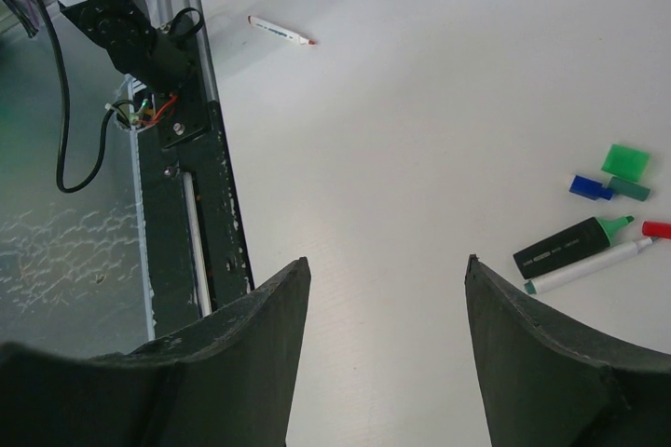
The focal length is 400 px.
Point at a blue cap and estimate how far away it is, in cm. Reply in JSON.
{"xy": [590, 187], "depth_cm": 33.8}
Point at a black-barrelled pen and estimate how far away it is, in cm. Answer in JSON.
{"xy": [564, 248], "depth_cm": 32.7}
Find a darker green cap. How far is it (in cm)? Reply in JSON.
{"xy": [629, 189], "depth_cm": 33.1}
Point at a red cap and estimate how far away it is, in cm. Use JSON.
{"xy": [666, 230], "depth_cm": 31.5}
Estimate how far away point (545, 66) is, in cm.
39.1
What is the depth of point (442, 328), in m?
0.349
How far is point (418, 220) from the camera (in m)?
0.383
